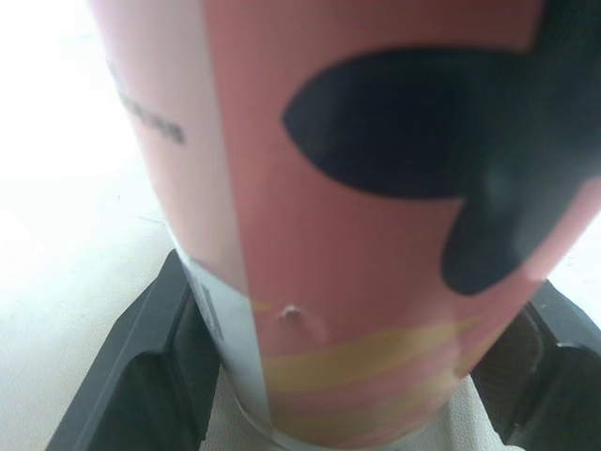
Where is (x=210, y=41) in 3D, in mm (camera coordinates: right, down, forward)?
(-9, -19, 37)

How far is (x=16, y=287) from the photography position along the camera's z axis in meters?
0.100

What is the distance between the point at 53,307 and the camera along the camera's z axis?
0.317ft

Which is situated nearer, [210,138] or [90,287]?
[210,138]

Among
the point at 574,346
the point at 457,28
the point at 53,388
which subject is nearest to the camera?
the point at 457,28

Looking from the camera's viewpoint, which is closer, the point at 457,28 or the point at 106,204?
the point at 457,28

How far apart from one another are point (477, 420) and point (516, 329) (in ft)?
0.090

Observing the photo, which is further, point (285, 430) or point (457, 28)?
point (285, 430)

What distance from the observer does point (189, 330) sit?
0.062 meters

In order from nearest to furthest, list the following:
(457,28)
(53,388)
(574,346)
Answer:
(457,28) < (574,346) < (53,388)

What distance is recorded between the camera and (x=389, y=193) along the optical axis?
0.043 metres

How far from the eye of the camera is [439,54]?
0.036 metres

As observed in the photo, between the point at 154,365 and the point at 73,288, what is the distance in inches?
2.35

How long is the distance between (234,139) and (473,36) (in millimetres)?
27

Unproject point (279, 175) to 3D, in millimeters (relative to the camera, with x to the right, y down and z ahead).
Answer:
(-3, -6, 43)

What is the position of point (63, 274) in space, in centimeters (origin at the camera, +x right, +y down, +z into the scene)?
(-6.8, 1.4, 10.4)

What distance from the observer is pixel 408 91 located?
0.122 feet

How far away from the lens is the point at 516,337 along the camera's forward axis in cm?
6.3

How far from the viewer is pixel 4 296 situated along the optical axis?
0.098 metres

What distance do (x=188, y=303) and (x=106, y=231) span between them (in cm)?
6.9

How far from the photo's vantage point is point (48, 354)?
8.8 centimetres

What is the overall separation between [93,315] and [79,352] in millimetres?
10
